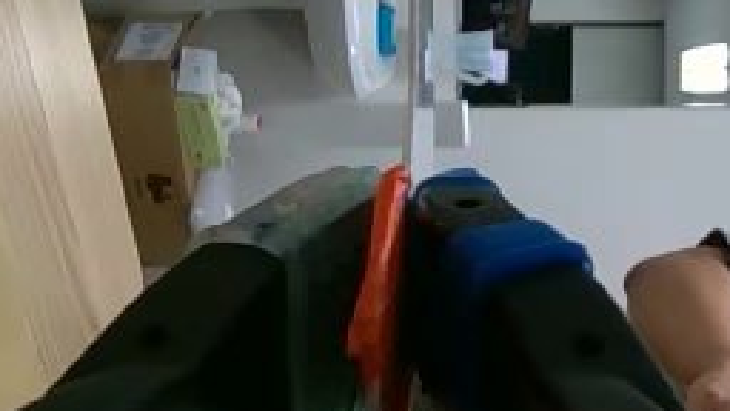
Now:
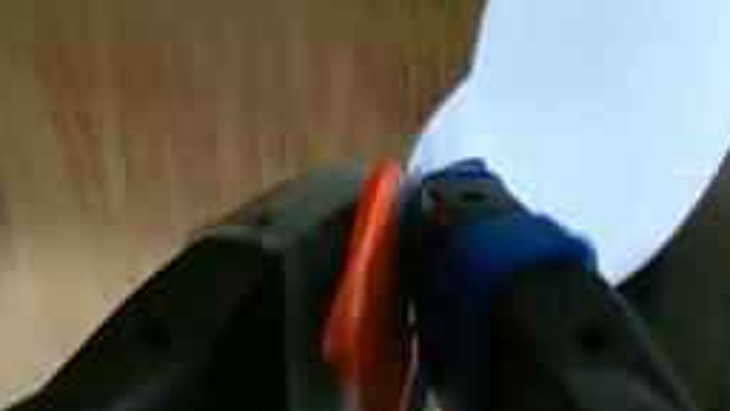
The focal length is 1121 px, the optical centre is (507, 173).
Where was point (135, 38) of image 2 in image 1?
out of view
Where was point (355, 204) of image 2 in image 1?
on the gripper
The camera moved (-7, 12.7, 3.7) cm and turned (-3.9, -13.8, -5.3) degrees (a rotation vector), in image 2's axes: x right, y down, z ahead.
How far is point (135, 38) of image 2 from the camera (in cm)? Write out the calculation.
In image 1: out of view, so can't triangulate
Estimated depth ≈ 16.2 cm
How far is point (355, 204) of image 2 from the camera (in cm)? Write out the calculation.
In image 1: it moves with the camera, so can't triangulate
Estimated depth ≈ 11.1 cm
